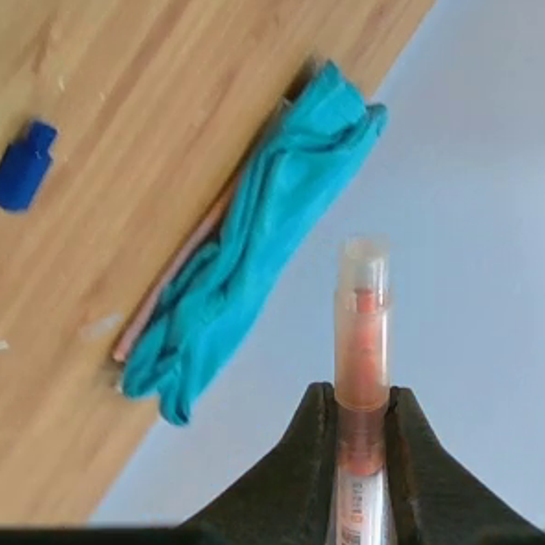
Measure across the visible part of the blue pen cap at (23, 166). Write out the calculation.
Actual size ≈ 3.3 cm
Edges: (3, 207), (45, 124)
Size in pixels = √((45 - 3)² + (207 - 124)²) = 93 px
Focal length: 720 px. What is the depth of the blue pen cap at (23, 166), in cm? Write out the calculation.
Depth = focal length · actual size / size in pixels = 720 · 3.3 / 93 = 25.5 cm
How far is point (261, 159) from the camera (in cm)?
47.6
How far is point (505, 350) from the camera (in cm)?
74.0
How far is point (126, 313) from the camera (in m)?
0.469
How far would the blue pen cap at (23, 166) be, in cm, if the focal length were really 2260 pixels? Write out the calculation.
Depth = focal length · actual size / size in pixels = 2260 · 3.3 / 93 = 80.2 cm
